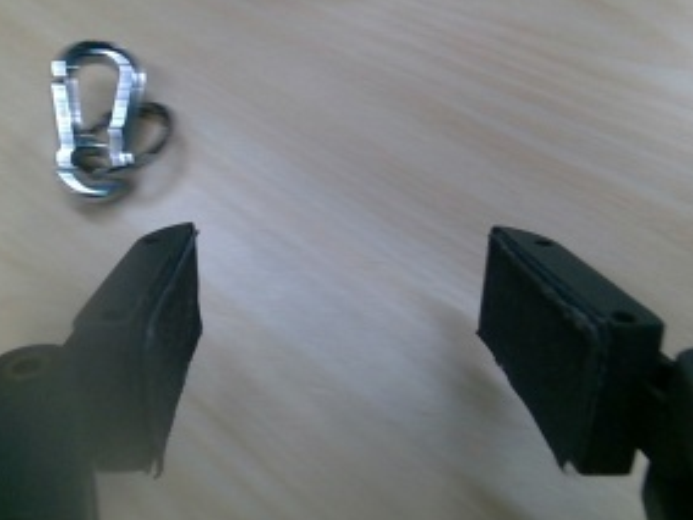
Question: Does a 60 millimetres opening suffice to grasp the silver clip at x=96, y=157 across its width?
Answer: yes

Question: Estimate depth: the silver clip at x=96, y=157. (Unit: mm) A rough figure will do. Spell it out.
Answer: one hundred fifty-four millimetres

